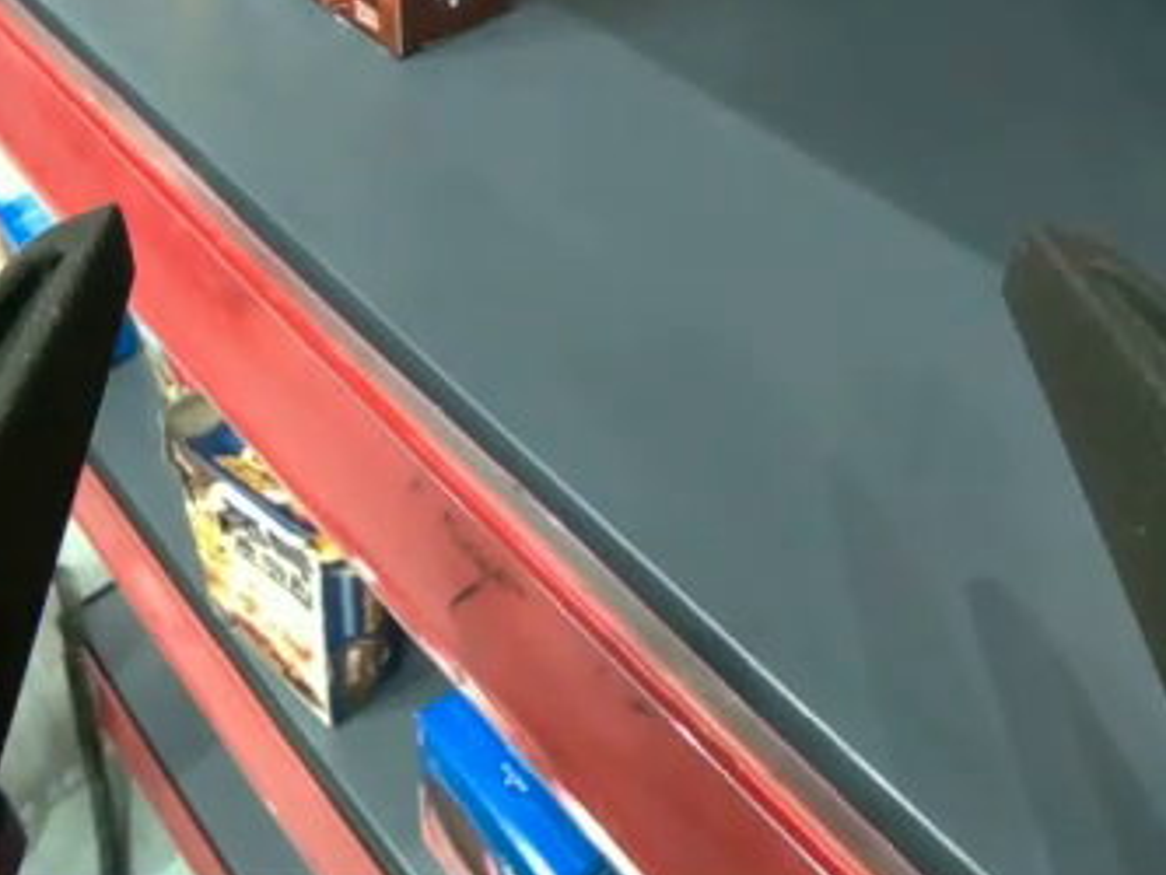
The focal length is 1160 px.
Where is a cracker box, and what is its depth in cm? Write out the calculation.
Position in the image: (285, 586)
Endpoints: (169, 453), (372, 689)
Apparent span = sqrt((372 - 169)^2 + (689 - 453)^2) = 311 px
Physical span: about 16.2 cm
Distance from the camera = focal length * physical span / apparent span = 1160 * 16.2 / 311 = 60.4 cm
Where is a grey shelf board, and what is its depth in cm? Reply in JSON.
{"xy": [660, 215], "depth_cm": 29.7}
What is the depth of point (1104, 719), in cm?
20.5
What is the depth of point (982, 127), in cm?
32.1
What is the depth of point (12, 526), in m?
0.093
